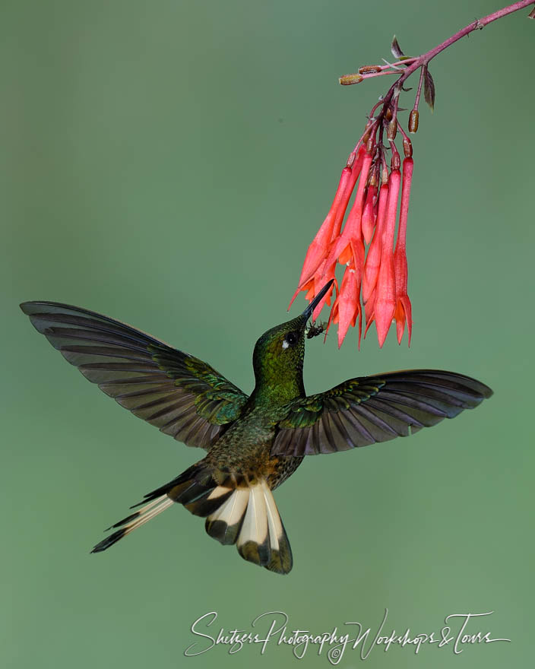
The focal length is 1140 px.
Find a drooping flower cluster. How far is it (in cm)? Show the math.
Location: (370, 217)
Opposite edges: (340, 345), (395, 39)
Apparent size = sqrt((395 - 340)^2 + (345 - 39)^2) = 311 px
Physical size ≈ 10.1 cm
Distance = focal length * physical size / apparent size = 1140 * 10.1 / 311 = 37.0 cm
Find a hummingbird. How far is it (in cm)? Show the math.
Location: (241, 417)
Opposite edges: (32, 322), (480, 402)
Apparent size = sqrt((480 - 32)^2 + (402 - 322)^2) = 455 px
Physical size ≈ 15.4 cm
Distance = focal length * physical size / apparent size = 1140 * 15.4 / 455 = 38.6 cm
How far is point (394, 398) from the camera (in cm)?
34.3
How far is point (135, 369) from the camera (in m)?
0.41
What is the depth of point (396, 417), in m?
0.34
